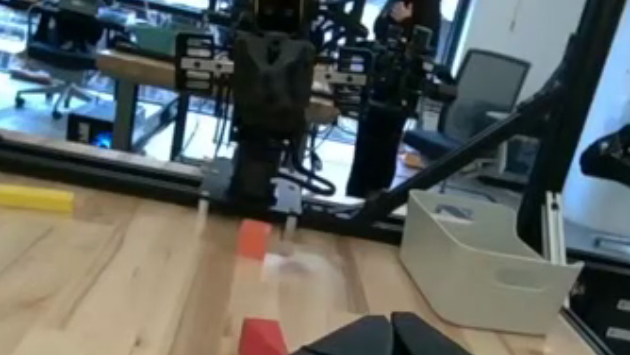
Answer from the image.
(1) How far does the spot at pixel (x=187, y=48) lie from the point of view of this shot? [mm]
Solution: 598 mm
(2) Give me the depth of the spot at pixel (x=534, y=202). [mm]
Solution: 793 mm
(3) Which has the larger distance to the camera, the spot at pixel (x=474, y=221) or the spot at pixel (x=99, y=127)?
Solution: The spot at pixel (x=99, y=127)
